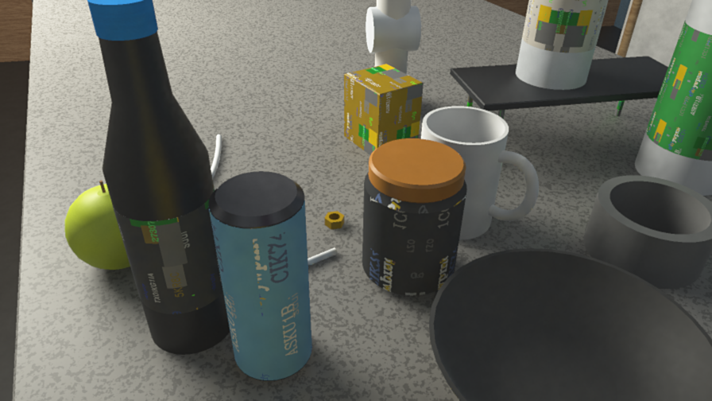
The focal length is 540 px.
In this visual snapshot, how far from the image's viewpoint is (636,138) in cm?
64.6

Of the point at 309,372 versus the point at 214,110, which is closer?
the point at 309,372

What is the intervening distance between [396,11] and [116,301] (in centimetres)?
43.0

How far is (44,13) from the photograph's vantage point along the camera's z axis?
1.029 meters

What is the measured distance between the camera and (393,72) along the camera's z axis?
601mm

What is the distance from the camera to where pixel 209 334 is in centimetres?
37.3

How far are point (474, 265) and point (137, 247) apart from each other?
0.228m

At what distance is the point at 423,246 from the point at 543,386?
12.0 cm

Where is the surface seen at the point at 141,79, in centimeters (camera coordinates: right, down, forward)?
(-11.0, -6.2, 27.8)

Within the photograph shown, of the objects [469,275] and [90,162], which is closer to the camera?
[469,275]

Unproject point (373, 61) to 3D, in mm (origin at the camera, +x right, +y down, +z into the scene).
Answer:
(27, -216, 844)

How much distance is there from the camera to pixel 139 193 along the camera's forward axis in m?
0.298

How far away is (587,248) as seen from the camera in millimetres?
471

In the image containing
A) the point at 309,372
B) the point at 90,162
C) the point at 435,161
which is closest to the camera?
the point at 309,372

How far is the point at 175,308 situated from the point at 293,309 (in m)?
0.082

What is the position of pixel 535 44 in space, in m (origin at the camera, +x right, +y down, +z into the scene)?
(0.188, -0.162, 0.565)

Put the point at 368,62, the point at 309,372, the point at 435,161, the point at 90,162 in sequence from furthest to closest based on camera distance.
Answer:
the point at 368,62 → the point at 90,162 → the point at 435,161 → the point at 309,372

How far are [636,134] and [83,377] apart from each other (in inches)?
24.76

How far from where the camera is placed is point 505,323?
1.291 feet

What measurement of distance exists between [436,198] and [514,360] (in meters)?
0.122

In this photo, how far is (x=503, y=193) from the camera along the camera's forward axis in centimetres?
54.4

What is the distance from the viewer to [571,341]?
38.3cm
